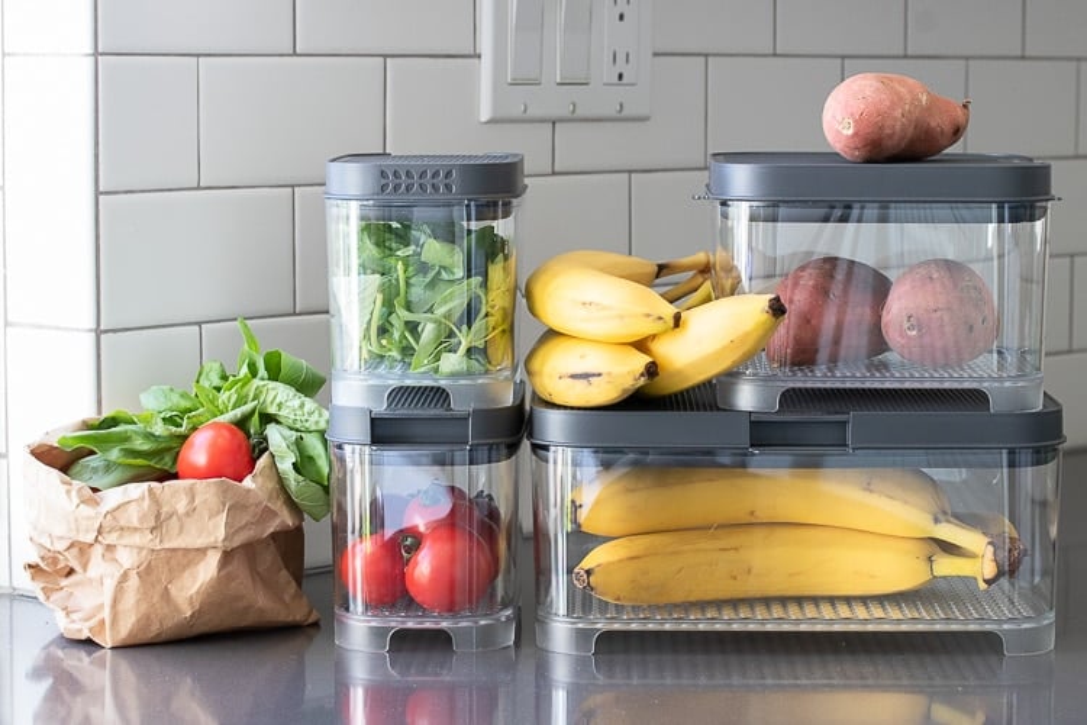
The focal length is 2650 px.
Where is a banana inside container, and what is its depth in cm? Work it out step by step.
Pixel: (779, 535)
Edge pixels: (574, 522), (1018, 535)
Apparent size = sqrt((1018 - 574)^2 + (535 - 522)^2) = 444 px
Physical size ≈ 26.7 cm
Depth = focal length * physical size / apparent size = 2650 * 26.7 / 444 = 159.4 cm
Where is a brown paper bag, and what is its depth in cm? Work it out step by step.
Pixel: (163, 553)
Edge pixels: (32, 535), (302, 570)
Apparent size = sqrt((302 - 32)^2 + (570 - 535)^2) = 272 px
Physical size ≈ 16.5 cm
Depth = focal length * physical size / apparent size = 2650 * 16.5 / 272 = 160.8 cm
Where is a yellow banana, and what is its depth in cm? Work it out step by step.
Pixel: (784, 505)
Edge pixels: (571, 492), (1019, 544)
Apparent size = sqrt((1019 - 571)^2 + (544 - 492)^2) = 451 px
Physical size ≈ 27.1 cm
Depth = focal length * physical size / apparent size = 2650 * 27.1 / 451 = 159.2 cm
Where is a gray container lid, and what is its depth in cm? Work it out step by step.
Pixel: (802, 422)
Edge pixels: (528, 431), (1063, 422)
Apparent size = sqrt((1063 - 528)^2 + (431 - 422)^2) = 535 px
Physical size ≈ 31.8 cm
Depth = focal length * physical size / apparent size = 2650 * 31.8 / 535 = 157.5 cm
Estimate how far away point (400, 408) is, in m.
1.583
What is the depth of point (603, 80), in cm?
192.5
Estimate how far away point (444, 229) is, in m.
1.565
